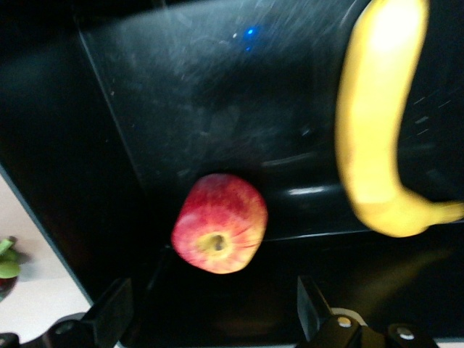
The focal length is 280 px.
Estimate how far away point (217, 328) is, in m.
0.210
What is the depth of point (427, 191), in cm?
23.6
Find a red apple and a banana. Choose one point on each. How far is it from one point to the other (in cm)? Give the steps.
Red apple: at (220, 224), depth: about 18.9 cm
Banana: at (377, 123), depth: about 17.5 cm
Gap in the image plane: about 11.8 cm
Depth gap = 18.9 - 17.5 = 1.4 cm
Distance = sqrt(gap in the image plane^2 + depth gap^2) = sqrt(11.8^2 + 1.4^2) = 11.9 cm
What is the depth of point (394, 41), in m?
0.154
